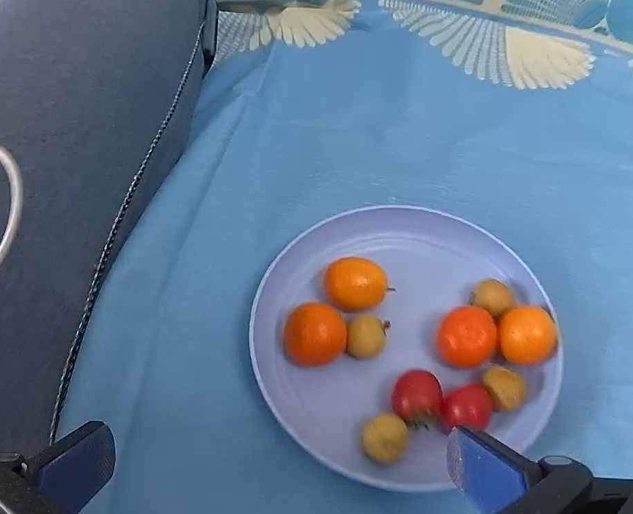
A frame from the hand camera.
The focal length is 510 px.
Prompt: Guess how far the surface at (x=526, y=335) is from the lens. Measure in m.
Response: About 0.278 m.

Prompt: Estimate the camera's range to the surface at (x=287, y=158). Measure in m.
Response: About 0.399 m.

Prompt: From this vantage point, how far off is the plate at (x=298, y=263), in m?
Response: About 0.324 m.

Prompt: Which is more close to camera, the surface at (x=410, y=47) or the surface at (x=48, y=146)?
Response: The surface at (x=48, y=146).

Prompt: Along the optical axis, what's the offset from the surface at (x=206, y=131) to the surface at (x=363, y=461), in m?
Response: About -0.142 m.

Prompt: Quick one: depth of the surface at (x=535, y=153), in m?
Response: About 0.416 m.

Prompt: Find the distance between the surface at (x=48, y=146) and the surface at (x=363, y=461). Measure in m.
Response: About 0.246 m.

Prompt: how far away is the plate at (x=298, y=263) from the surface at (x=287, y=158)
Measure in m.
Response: About 0.111 m.

